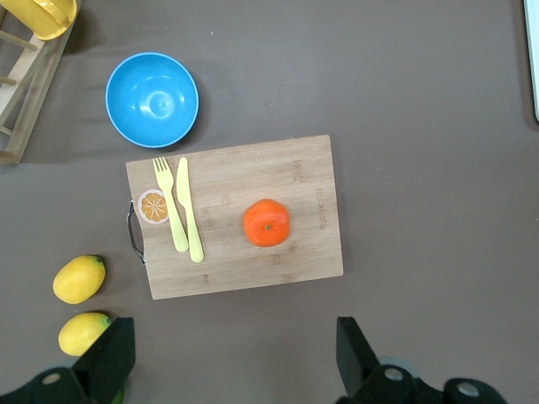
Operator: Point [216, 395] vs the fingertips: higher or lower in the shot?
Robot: In the shot, point [216, 395] appears lower than the fingertips.
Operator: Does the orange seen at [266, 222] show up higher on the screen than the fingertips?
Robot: Yes.
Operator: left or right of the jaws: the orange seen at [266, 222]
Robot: Right.
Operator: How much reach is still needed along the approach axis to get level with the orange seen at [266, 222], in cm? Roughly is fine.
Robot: About 34 cm, forward only.
